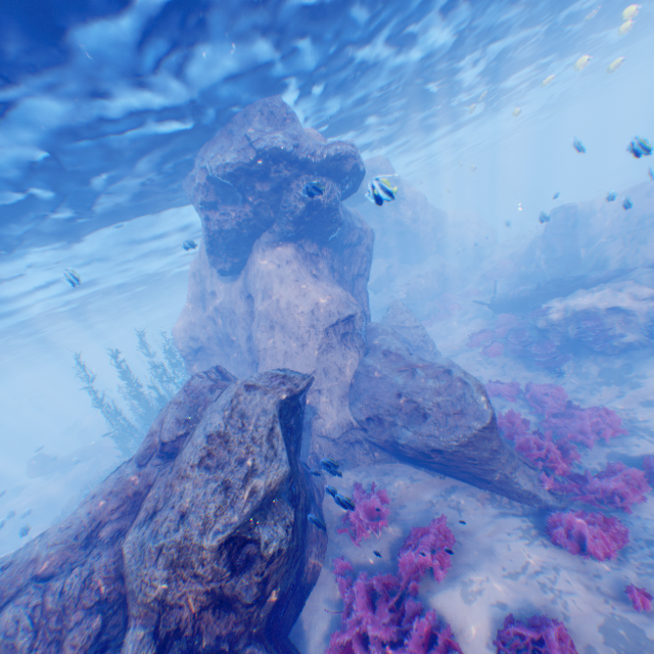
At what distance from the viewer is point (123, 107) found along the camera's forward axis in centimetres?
866

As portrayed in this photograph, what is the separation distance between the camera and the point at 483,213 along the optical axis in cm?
5684

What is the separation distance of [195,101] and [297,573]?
12.2m

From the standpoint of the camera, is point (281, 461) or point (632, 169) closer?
point (281, 461)

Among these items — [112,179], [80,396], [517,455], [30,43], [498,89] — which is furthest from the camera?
[80,396]

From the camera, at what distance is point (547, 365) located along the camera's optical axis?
1445cm

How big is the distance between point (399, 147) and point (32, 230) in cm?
2393

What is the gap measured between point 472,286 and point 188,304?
74.1 feet

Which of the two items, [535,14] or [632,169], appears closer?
[535,14]

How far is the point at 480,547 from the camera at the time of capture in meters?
6.25

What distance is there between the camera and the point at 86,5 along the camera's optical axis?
5938 mm

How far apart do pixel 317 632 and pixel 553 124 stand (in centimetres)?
8360

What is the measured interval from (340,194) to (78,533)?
11.7 m

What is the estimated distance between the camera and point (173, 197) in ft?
50.3

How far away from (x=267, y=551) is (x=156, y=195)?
14760 mm

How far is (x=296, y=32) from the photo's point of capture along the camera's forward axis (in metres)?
8.96

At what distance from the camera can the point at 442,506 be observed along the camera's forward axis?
25.2ft

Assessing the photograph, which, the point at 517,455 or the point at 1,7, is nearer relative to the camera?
the point at 1,7

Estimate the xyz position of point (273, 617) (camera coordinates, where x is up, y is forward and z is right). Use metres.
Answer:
(-4.53, 5.10, -0.84)

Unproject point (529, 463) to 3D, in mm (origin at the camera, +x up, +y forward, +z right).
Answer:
(-3409, 8172, 5069)

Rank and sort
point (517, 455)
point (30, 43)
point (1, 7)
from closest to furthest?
point (1, 7), point (30, 43), point (517, 455)

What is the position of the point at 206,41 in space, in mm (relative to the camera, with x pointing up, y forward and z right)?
(6889, 7887, -2896)

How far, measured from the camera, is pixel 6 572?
6.07 m
